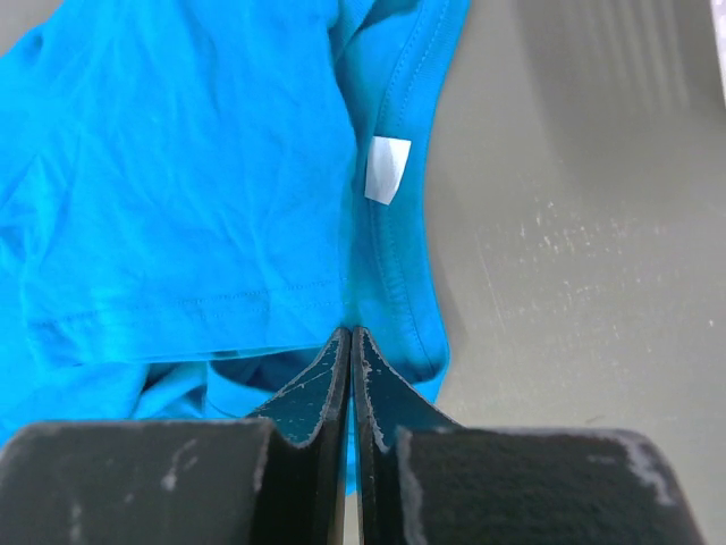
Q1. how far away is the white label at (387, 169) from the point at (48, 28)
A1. 0.162 m

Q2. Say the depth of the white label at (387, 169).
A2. 0.186 m

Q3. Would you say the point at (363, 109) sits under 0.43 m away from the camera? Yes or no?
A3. yes

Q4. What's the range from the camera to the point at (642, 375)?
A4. 0.188 m

